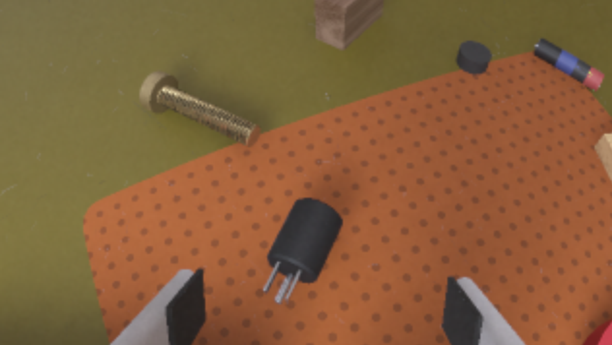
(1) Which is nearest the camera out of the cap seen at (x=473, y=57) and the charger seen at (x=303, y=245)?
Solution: the charger
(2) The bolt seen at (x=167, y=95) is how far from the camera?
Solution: roughly 0.314 meters
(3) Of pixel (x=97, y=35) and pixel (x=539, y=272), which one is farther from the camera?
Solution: pixel (x=97, y=35)
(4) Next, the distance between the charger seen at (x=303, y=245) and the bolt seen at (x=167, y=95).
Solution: roughly 0.156 meters
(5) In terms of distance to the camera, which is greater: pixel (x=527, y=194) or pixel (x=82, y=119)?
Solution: pixel (x=82, y=119)
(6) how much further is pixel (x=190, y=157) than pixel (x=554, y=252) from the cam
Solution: roughly 0.048 meters
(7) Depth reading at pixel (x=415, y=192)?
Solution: roughly 0.288 meters
